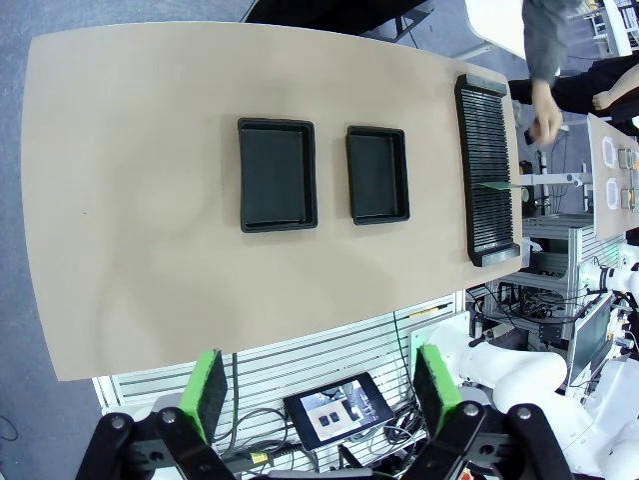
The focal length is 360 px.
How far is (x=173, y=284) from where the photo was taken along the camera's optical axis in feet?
1.842

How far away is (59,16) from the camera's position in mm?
993

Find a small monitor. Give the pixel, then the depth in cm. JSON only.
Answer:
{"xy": [336, 408], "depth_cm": 81.9}

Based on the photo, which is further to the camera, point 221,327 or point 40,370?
point 40,370

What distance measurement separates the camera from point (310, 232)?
66.5cm

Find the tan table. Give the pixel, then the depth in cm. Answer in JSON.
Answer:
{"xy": [150, 250], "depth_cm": 54.1}

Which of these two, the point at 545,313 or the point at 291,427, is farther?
the point at 545,313

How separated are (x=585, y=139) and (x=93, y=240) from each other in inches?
164.94

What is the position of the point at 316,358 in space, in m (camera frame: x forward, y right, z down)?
(0.855, -0.009, 0.277)

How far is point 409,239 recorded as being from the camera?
774 mm

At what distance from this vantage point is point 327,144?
0.666 metres

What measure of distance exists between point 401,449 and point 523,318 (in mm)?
1232

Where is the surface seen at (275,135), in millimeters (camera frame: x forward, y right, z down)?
(617, -79, -194)

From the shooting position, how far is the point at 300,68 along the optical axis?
626 millimetres

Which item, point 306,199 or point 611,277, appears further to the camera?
point 611,277

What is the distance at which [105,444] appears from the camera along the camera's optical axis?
3.21 inches

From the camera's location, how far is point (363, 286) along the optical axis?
73.1cm

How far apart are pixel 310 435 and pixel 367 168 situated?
0.605 m

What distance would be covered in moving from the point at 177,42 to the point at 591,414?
235.5 centimetres
